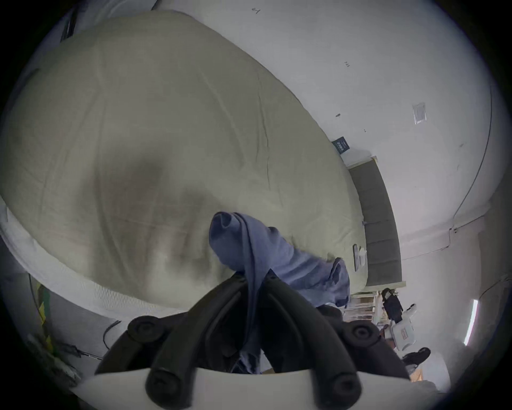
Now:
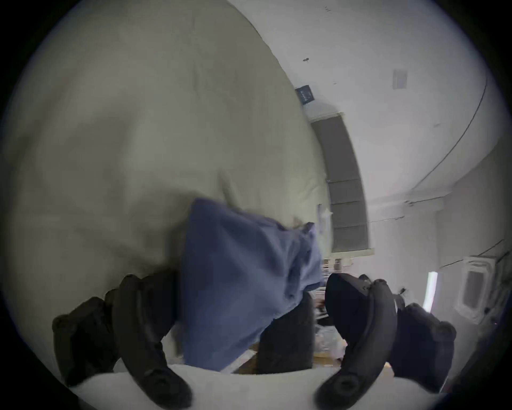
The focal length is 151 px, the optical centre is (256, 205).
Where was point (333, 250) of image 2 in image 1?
[367, 283]
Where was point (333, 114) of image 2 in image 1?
[367, 159]
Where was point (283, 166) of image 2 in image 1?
[320, 225]
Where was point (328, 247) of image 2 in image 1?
[364, 281]
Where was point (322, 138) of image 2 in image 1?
[359, 183]
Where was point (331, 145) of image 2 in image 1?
[367, 189]
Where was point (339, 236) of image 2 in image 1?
[374, 271]
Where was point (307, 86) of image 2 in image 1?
[342, 138]
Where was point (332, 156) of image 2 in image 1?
[367, 200]
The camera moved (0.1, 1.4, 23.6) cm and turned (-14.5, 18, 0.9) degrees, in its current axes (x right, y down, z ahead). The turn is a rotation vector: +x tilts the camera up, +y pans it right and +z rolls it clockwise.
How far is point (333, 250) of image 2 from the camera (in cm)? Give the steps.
Match in image 1: (367, 283)
Lens distortion: too large to triangulate
Depth by eye ≈ 89.7 cm
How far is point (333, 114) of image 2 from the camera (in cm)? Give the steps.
Match in image 1: (367, 159)
Lens distortion: too large to triangulate
Depth by eye ≈ 109.6 cm
